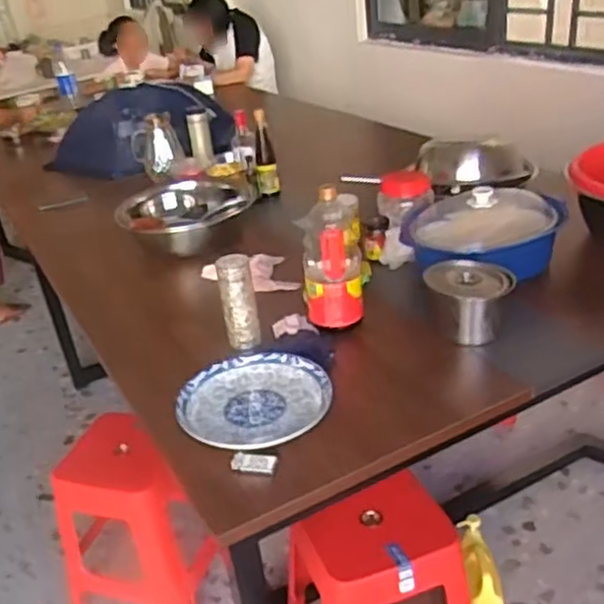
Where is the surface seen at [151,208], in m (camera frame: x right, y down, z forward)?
(-0.406, -0.251, 1.884)

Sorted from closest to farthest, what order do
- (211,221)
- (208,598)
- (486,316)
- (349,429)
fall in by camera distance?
1. (349,429)
2. (486,316)
3. (208,598)
4. (211,221)

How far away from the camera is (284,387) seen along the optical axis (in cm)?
125.1

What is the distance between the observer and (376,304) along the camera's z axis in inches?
59.56

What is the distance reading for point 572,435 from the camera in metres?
2.11

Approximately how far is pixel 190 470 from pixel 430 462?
1.19 meters

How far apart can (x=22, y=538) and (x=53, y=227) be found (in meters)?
1.11

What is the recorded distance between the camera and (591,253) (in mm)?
1657

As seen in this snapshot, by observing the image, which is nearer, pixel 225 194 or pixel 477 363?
pixel 477 363

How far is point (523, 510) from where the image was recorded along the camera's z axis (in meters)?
1.90

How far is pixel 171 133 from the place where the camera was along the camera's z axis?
2.29 meters

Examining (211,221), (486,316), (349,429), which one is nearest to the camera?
(349,429)

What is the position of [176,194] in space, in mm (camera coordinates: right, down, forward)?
(-344, -293, 1925)

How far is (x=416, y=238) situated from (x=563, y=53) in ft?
5.18

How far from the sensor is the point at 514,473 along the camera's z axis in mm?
2029

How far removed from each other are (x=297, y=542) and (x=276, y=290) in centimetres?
54.8

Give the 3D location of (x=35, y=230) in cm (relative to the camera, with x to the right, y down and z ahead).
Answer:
(-98.5, -26.4, 256.2)

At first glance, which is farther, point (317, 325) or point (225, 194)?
point (225, 194)

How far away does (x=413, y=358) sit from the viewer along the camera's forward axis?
1.38 meters

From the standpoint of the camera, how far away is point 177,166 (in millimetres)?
2276

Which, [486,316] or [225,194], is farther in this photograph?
[225,194]

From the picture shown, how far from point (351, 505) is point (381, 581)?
0.508 ft

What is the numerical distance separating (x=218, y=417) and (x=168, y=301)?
68.8 centimetres
